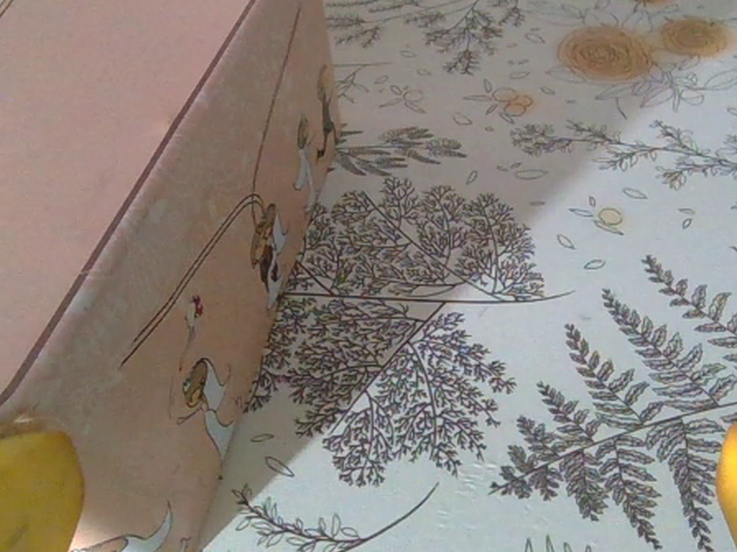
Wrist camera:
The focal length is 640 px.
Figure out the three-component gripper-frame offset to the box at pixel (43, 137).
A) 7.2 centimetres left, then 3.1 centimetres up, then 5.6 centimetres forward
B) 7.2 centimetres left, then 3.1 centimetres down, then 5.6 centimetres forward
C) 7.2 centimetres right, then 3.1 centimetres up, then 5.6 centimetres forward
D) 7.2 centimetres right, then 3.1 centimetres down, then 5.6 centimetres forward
A) 7.2 centimetres left, then 3.1 centimetres up, then 5.6 centimetres forward

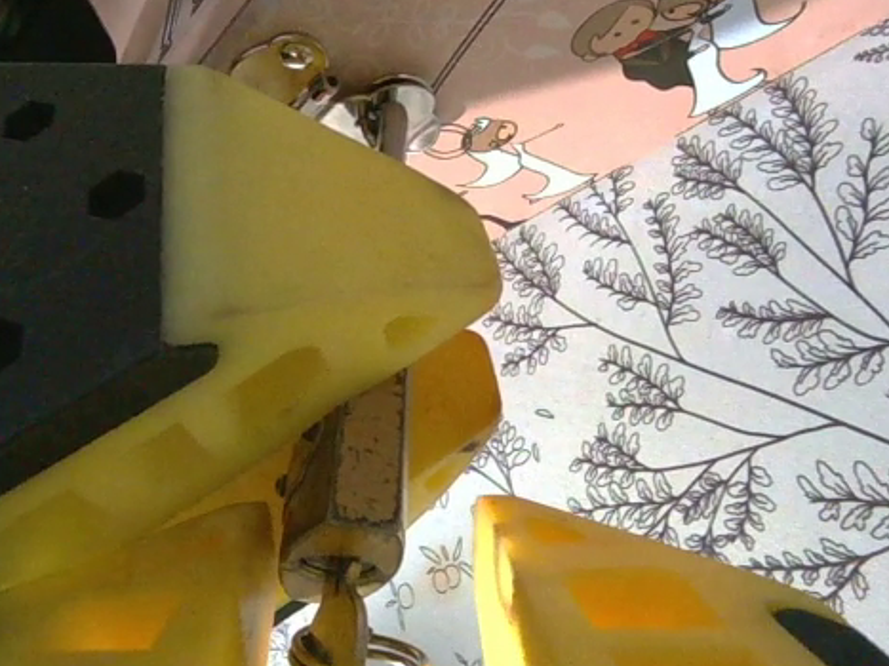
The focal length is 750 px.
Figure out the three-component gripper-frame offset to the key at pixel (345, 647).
0.3 centimetres left, then 0.2 centimetres down, then 1.4 centimetres back.

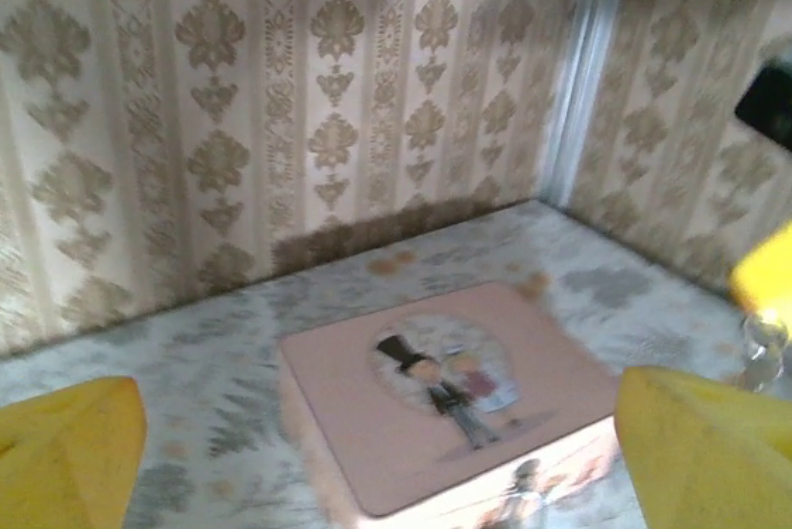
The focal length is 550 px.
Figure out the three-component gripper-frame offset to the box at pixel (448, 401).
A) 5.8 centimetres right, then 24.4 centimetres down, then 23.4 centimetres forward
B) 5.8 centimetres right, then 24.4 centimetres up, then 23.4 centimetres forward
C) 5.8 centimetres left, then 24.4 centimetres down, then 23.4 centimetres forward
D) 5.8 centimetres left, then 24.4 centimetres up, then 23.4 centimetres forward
A) 5.8 centimetres right, then 24.4 centimetres down, then 23.4 centimetres forward

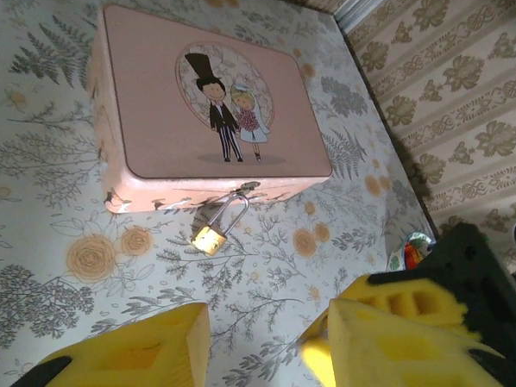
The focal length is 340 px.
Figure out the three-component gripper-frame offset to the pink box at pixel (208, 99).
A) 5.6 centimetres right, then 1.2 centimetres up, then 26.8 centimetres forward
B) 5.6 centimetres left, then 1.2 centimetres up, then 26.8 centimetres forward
B) 5.6 centimetres left, then 1.2 centimetres up, then 26.8 centimetres forward

